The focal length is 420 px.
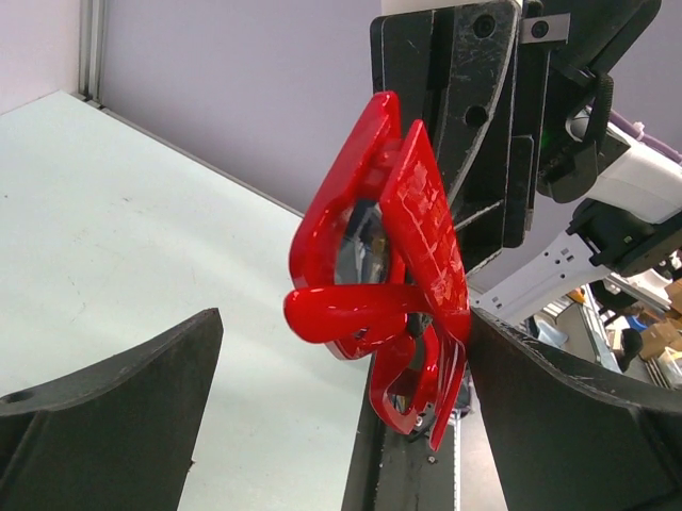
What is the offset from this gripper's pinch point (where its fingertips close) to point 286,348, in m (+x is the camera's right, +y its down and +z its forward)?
(-0.085, 0.115, 0.465)

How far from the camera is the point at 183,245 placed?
0.655 metres

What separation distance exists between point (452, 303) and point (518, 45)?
0.123 metres

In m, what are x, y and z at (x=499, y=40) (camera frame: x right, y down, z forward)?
(0.058, -0.081, 0.154)

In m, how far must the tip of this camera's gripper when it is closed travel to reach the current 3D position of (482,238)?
0.082

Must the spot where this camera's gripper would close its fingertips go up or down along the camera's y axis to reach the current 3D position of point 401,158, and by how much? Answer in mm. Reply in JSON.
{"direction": "up", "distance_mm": 38}

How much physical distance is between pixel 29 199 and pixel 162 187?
0.191 m

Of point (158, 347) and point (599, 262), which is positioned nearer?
point (158, 347)

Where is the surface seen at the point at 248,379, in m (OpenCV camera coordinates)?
(-0.128, 0.162, 0.556)

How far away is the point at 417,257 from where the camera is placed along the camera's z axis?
0.312 feet

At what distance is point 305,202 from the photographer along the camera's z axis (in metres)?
0.896

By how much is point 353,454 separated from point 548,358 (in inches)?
20.46

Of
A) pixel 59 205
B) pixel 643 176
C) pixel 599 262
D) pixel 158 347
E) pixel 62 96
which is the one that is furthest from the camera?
pixel 62 96

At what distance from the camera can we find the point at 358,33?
67.7 centimetres

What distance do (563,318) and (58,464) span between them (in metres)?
1.041

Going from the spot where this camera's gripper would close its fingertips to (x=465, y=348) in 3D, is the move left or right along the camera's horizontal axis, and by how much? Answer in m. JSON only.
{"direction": "right", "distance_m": 0.044}

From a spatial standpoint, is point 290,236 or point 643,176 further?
point 290,236

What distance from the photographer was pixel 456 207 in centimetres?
18.2

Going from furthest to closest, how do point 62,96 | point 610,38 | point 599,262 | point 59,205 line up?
point 62,96
point 59,205
point 599,262
point 610,38

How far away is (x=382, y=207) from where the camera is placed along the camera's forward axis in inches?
3.17

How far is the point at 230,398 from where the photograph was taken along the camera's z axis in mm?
528

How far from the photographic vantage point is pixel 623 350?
2028 mm

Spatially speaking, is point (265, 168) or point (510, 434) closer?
point (510, 434)

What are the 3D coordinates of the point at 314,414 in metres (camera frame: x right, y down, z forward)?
(-0.041, 0.213, 0.566)

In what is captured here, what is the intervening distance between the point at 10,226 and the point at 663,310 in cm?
166.8

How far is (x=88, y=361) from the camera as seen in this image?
482 millimetres

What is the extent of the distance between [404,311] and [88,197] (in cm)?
67.6
